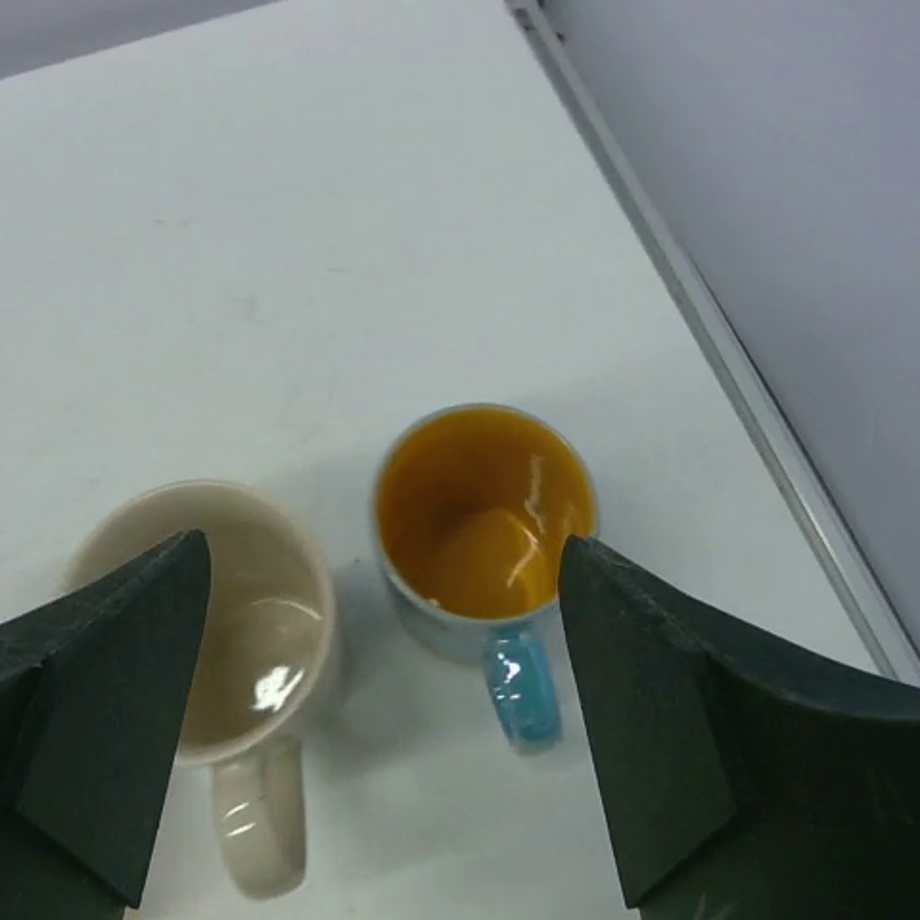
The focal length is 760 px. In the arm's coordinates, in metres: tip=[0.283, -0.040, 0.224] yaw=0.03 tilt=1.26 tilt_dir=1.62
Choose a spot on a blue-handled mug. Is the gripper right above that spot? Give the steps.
Blue-handled mug: pixel (483, 506)
Spot straight below the gripper: (424, 680)
Offset right in the picture ~ 0.030 m
Offset up in the picture ~ 0.081 m
Picture right, in the arm's axes = (cos(yaw), sin(yaw)) = (cos(0.03), sin(0.03)) = (1.000, 0.030)
Picture up, in the arm's axes = (-sin(yaw), cos(yaw)) = (-0.030, 1.000)
Move = offset right * picture right + offset up * picture up = 0.030 * (1.000, 0.030) + 0.081 * (-0.030, 1.000) = (0.028, 0.082) m
Target = tip + move = (0.283, -0.040) + (0.028, 0.082) = (0.311, 0.042) m
Distance to move = sqrt(0.028**2 + 0.082**2) = 0.087 m
Lined up (within 0.02 m)? 0.087 >= 0.02, so no
